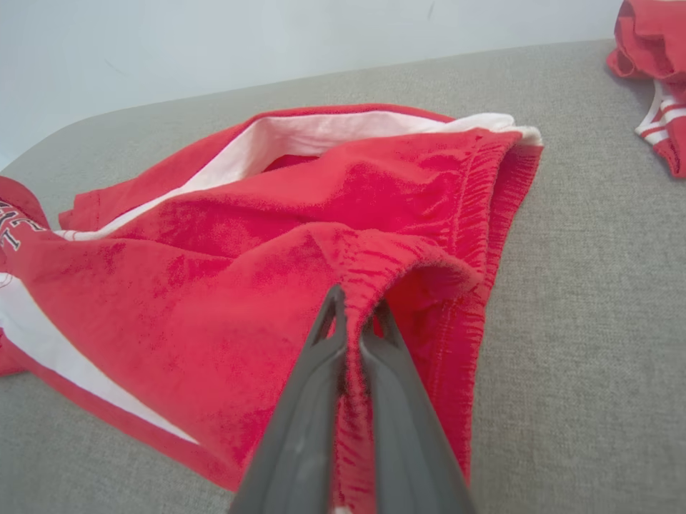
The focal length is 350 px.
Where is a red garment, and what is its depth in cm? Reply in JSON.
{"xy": [149, 304], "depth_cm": 14.8}
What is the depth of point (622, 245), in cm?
15.0
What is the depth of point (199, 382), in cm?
12.9
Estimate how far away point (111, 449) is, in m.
0.157
